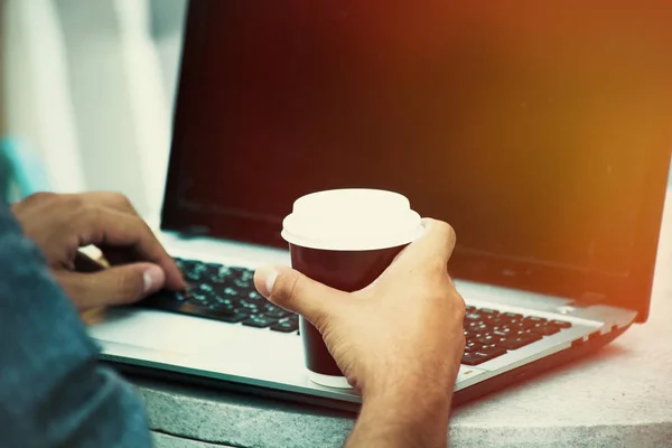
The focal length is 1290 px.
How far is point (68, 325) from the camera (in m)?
0.576
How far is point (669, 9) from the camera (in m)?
0.877
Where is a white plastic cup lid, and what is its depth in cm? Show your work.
Position in the image: (352, 221)
Edge pixels: (282, 222), (420, 220)
Apparent size = √((420 − 282)² + (222 − 220)²) = 138 px
Actual size ≈ 8.2 cm
Depth = focal length × actual size ÷ apparent size = 1290 × 8.2 ÷ 138 = 76.7 cm
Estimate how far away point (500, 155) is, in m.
0.958
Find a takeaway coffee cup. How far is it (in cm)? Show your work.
Position in the image: (345, 252)
Edge pixels: (309, 378), (365, 189)
Apparent size = √((365 − 309)² + (378 − 189)²) = 197 px
Actual size ≈ 11.7 cm
Depth = focal length × actual size ÷ apparent size = 1290 × 11.7 ÷ 197 = 76.6 cm
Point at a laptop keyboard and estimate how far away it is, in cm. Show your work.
Position in the image: (258, 313)
Edge pixels: (140, 302), (570, 326)
Apparent size = √((570 − 140)² + (326 − 302)²) = 431 px
Actual size ≈ 30.1 cm
Depth = focal length × actual size ÷ apparent size = 1290 × 30.1 ÷ 431 = 90.1 cm
